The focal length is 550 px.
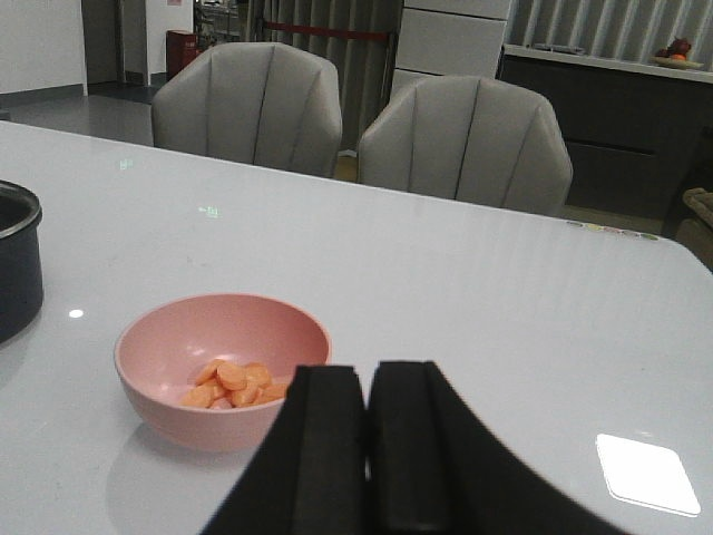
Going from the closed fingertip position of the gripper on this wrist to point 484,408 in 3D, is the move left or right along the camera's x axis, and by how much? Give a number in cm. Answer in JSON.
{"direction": "right", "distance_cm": 9.6}

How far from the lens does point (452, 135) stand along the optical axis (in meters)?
1.307

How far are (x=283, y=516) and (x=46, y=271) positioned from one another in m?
0.533

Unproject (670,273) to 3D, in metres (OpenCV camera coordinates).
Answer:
(0.414, 0.025, 0.724)

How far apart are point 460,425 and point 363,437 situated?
0.051 ft

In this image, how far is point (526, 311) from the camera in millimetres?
574

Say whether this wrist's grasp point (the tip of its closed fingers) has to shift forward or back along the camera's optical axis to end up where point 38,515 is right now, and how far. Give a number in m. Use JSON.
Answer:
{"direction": "forward", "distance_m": 0.172}

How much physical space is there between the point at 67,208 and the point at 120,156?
250 mm

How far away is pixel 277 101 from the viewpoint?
1.391 meters

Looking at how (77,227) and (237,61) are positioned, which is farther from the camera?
(237,61)

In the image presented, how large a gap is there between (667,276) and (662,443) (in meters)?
0.368

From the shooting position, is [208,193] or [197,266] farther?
[208,193]

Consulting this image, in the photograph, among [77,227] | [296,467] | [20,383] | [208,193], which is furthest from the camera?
[208,193]

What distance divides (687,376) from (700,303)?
18.8 cm

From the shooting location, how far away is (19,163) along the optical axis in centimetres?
80.6

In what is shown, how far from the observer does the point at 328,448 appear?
8.3 cm

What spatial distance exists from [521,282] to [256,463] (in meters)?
0.598

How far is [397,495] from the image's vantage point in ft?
0.244

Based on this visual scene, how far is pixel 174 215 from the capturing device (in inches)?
27.33

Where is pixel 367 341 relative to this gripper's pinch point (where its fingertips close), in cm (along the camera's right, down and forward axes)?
(0.9, 4.5, 36.6)

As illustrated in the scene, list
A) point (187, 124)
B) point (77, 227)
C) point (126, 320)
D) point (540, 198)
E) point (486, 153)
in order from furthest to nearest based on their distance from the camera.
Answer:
point (187, 124)
point (486, 153)
point (540, 198)
point (77, 227)
point (126, 320)

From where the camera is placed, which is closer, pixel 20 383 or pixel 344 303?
pixel 20 383

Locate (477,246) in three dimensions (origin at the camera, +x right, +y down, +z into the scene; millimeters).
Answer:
(165, -10, 729)

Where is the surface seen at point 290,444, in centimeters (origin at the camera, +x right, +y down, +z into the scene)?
(-1.0, 2.9, 8.5)

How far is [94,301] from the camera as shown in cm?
48.5

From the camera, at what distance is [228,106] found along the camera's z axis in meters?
1.401

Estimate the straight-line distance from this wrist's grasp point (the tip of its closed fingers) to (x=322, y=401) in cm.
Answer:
2.3
